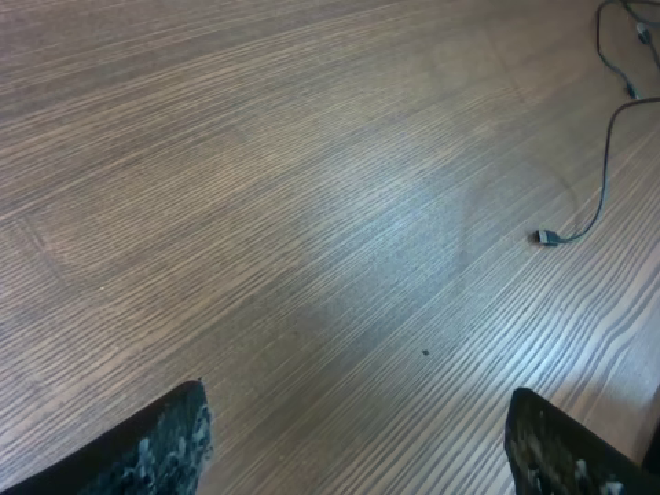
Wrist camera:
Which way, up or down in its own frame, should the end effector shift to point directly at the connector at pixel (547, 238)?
Down

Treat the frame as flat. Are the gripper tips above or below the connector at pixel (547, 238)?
Below

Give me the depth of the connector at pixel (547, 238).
0.439 metres

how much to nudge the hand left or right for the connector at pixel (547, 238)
Right 0.182 metres

